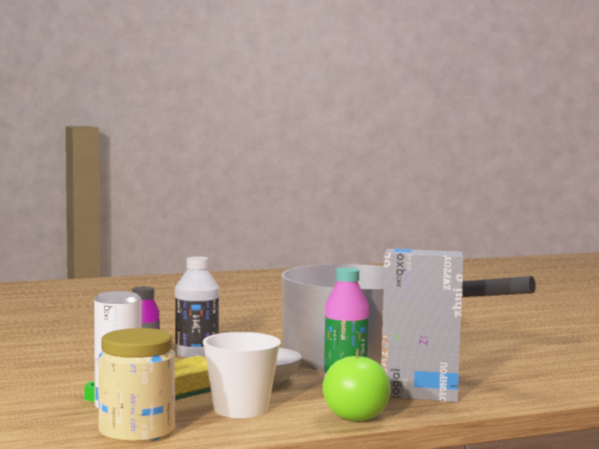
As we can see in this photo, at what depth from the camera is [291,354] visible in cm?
127.4

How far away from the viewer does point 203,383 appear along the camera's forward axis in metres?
1.19

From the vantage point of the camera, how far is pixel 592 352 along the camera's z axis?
1.44 meters

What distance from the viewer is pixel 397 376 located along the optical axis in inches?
46.75

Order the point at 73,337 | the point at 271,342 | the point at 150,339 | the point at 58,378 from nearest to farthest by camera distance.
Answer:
1. the point at 150,339
2. the point at 271,342
3. the point at 58,378
4. the point at 73,337

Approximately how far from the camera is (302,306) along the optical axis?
131.1cm

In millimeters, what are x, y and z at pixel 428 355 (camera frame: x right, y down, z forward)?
(155, 159, 1179)

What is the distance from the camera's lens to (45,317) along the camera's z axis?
1.59m

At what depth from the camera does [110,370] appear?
1.01 meters

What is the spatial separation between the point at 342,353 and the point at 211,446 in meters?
0.26

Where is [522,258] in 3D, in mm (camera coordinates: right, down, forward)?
(526, 81, 2304)

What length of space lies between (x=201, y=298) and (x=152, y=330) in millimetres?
292

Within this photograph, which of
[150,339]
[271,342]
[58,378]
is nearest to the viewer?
[150,339]

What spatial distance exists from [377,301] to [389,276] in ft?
0.39

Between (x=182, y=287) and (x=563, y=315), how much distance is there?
70.2 centimetres

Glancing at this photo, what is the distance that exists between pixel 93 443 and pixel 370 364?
1.029 feet

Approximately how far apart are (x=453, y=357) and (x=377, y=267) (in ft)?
1.02

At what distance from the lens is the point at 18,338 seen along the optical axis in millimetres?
1451

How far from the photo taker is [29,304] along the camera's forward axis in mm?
1689

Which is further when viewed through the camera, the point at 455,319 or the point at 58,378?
the point at 58,378

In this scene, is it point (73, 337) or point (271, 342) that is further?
point (73, 337)

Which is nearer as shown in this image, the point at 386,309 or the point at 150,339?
the point at 150,339

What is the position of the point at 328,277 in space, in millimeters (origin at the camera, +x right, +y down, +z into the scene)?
(43, 80, 1470)
